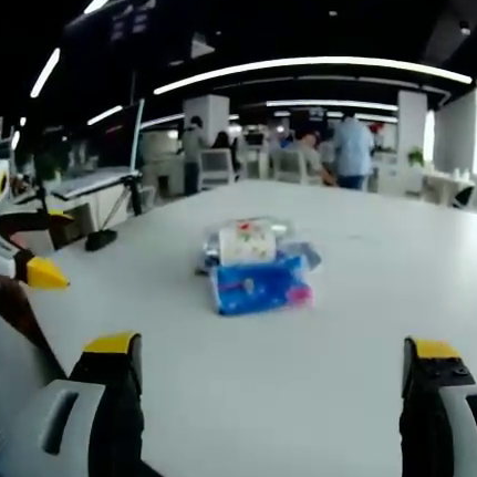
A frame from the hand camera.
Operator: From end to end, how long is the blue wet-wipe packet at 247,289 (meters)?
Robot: ~0.128 m.
